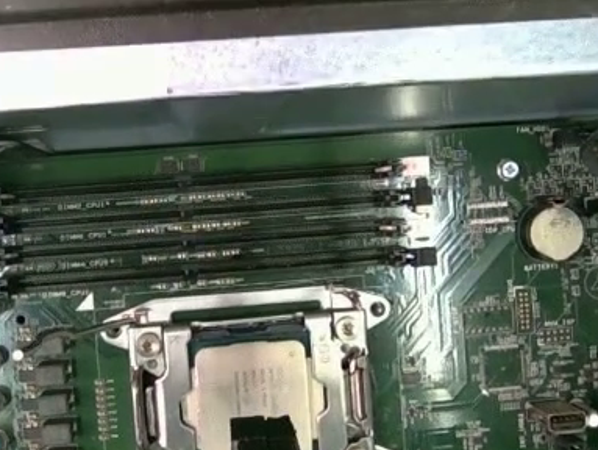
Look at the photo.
Q1. Give me the range from the camera to the cpu at x=253, y=391. A rough figure will do. Spell it out.
A1. Two hundred fourteen millimetres

Q2. Is the green motherboard at x=495, y=367 out past 200 millimetres from the camera? Answer yes or no.
A2. Yes

Q3. what depth is the point at x=128, y=216 at
A rough figure will do. Spell it out.
A3. Two hundred twelve millimetres

Q4. Say how far the green motherboard at x=495, y=367 is from the cpu at x=253, y=391. A rough figure will do. Spell it out.
A4. Ninety millimetres

Q5. what is distance between the point at x=317, y=378 and the point at x=473, y=172
A rough figure will do. Spell it out.
A5. Ninety-three millimetres

Q6. Is it the case that the point at x=473, y=172 is closer to the camera than the point at x=222, y=127? Answer yes or no.
A6. No

